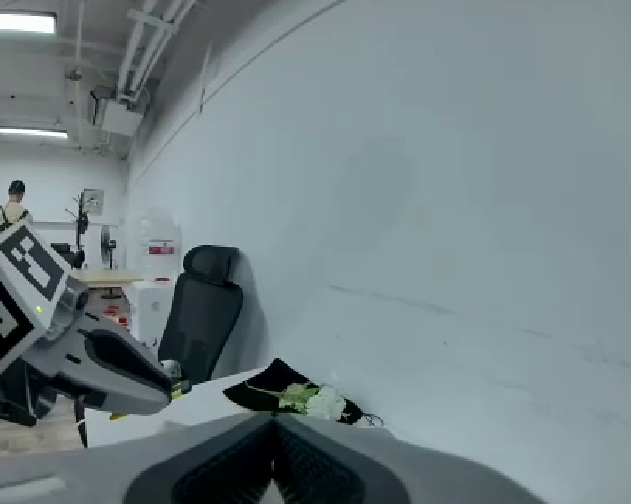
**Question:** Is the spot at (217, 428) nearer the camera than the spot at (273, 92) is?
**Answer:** yes

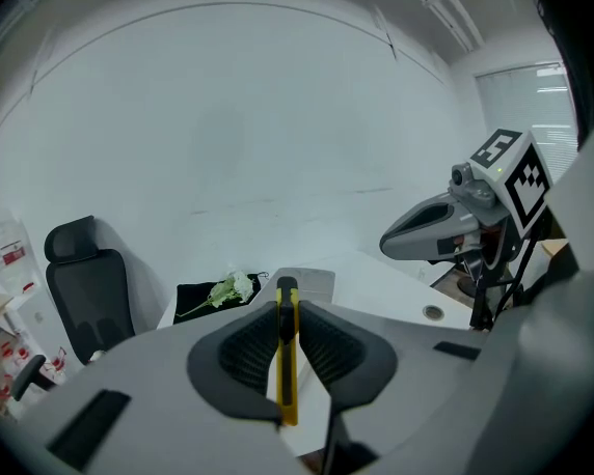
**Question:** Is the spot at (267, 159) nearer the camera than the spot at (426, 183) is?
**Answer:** yes

